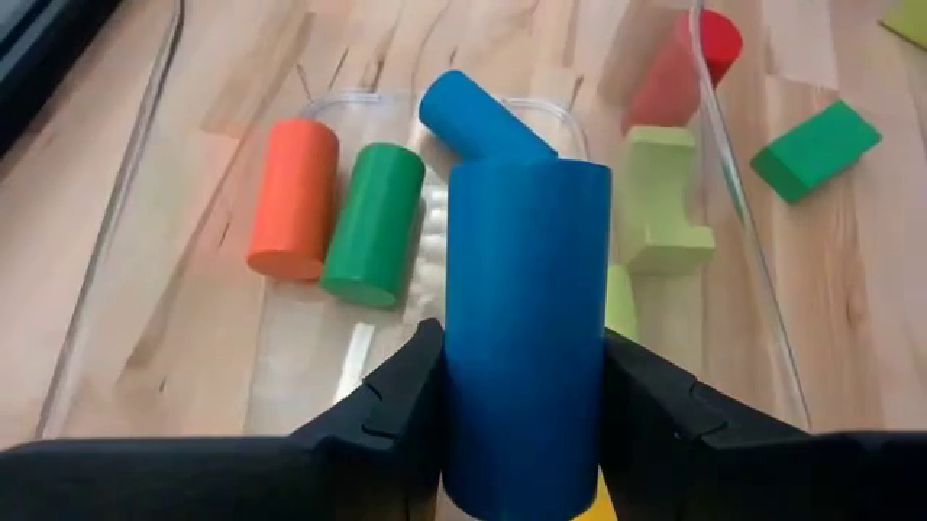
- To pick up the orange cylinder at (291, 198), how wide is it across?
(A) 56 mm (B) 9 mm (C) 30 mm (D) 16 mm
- (C)
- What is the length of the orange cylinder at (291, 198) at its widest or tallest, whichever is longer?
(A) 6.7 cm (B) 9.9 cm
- (A)
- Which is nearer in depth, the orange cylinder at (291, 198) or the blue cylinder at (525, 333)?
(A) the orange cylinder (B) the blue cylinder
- (B)
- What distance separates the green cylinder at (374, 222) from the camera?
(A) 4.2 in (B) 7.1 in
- (B)
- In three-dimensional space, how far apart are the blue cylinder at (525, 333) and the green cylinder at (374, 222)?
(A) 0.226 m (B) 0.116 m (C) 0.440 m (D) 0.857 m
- (B)
